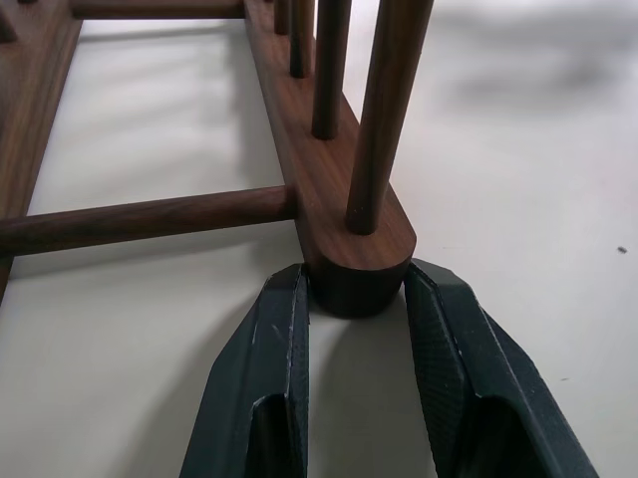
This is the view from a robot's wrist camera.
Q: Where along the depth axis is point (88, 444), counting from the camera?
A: Somewhere near 3.0 inches.
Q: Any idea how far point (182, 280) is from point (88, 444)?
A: I'd say 1.6 inches.
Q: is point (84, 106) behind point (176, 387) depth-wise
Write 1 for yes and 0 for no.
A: 1
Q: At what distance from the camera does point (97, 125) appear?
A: I'd estimate 5.9 inches.
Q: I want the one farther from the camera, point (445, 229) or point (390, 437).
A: The more distant is point (445, 229).
